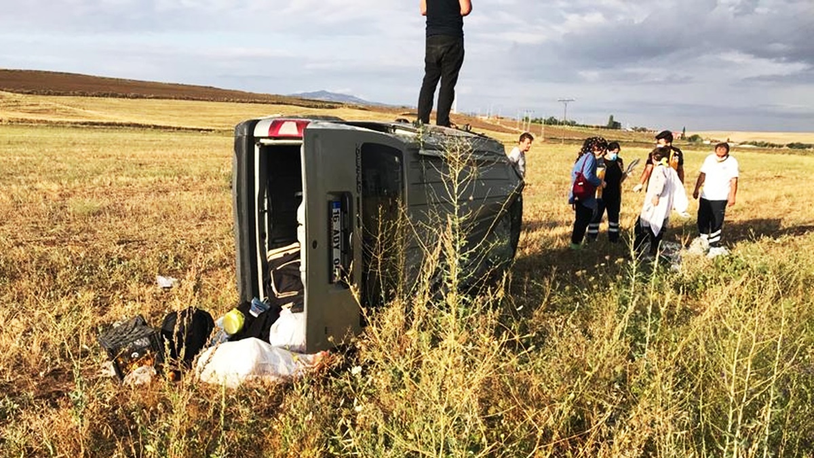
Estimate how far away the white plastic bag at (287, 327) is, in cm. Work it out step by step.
Endpoints: (287, 309), (287, 350)
True span: about 28.9 cm
Apparent span = 350 - 309 = 41 px
Focal length: about 580 px
Distance from the camera = focal length * true span / apparent span = 580 * 28.9 / 41 = 408.8 cm
